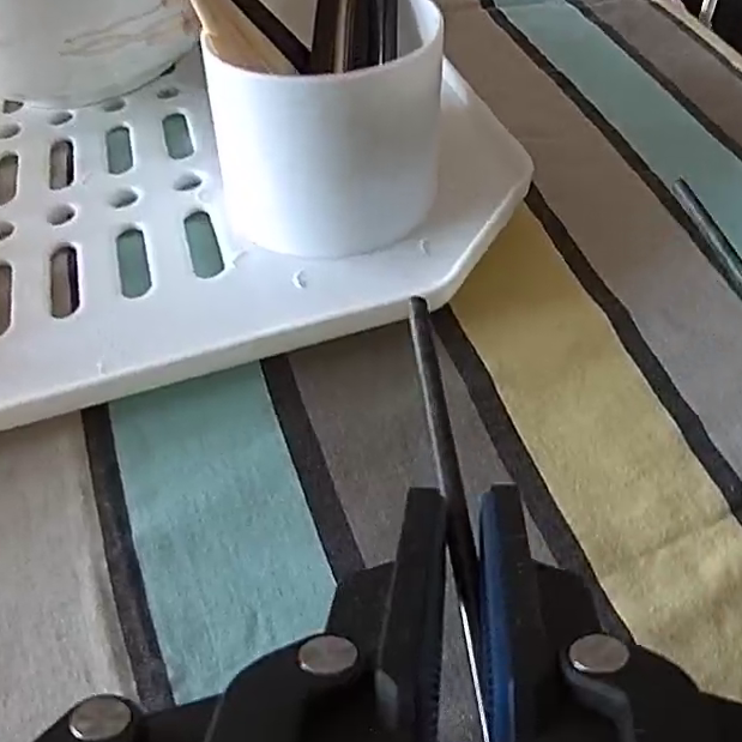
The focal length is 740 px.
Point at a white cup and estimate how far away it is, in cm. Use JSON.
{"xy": [325, 162], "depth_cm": 18.6}
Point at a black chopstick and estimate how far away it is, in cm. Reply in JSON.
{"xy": [332, 0], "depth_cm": 19.9}
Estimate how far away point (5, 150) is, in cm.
24.0
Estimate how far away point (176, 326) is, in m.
0.189
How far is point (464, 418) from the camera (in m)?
0.193
